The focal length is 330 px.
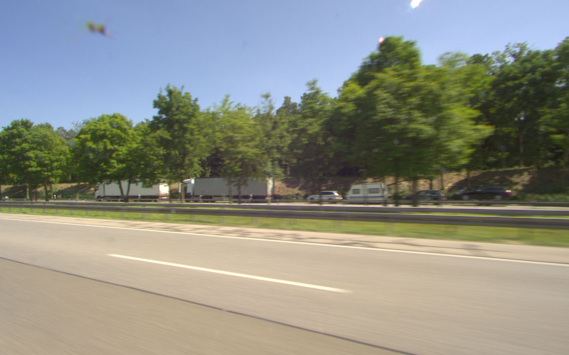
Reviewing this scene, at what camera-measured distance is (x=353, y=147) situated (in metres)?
23.5

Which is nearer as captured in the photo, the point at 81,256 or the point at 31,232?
the point at 81,256

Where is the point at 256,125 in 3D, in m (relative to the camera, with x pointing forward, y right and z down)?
(35.41, -3.03, -5.35)

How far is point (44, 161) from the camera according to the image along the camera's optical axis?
43.4 meters

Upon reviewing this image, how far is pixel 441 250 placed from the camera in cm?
859

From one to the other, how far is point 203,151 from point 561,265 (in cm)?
3075

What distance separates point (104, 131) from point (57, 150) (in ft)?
51.1

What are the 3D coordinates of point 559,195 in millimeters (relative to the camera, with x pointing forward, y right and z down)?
(41106, 33676, 2139)

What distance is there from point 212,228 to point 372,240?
673cm

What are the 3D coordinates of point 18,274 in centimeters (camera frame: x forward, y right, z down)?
(581, -491, 172)

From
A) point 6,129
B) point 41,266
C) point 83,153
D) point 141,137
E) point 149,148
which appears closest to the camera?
point 41,266

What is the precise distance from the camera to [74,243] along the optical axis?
9559 millimetres

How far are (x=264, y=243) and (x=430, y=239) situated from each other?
5334 mm

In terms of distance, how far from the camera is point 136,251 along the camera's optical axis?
26.8 feet

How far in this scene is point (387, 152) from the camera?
64.8 feet

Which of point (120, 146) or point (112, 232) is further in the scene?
point (120, 146)

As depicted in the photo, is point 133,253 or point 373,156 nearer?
point 133,253

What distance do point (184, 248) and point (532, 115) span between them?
4987 centimetres

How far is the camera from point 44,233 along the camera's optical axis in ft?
39.4

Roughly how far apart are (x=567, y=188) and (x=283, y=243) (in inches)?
1851

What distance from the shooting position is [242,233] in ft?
39.4

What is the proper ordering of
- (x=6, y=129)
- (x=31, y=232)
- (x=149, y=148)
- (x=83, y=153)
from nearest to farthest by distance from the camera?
(x=31, y=232), (x=149, y=148), (x=83, y=153), (x=6, y=129)

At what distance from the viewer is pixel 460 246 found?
30.0 ft
